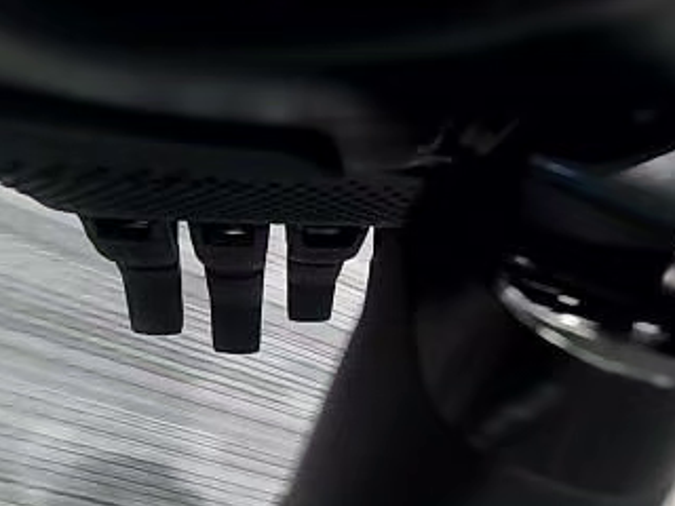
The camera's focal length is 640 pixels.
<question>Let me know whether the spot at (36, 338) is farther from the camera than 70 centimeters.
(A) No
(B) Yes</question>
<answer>(A) No</answer>
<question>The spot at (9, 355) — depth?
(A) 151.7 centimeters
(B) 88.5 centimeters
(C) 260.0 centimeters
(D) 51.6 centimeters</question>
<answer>(D) 51.6 centimeters</answer>
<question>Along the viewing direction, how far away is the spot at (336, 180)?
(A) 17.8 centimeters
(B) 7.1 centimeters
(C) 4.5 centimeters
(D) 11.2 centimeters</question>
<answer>(B) 7.1 centimeters</answer>
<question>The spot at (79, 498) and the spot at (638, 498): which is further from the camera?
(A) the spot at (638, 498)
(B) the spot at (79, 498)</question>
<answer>(B) the spot at (79, 498)</answer>
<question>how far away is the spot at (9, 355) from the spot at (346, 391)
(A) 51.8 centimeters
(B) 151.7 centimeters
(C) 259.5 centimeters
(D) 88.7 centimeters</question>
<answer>(A) 51.8 centimeters</answer>
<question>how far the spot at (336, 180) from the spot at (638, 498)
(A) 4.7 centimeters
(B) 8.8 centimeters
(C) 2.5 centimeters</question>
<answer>(A) 4.7 centimeters</answer>
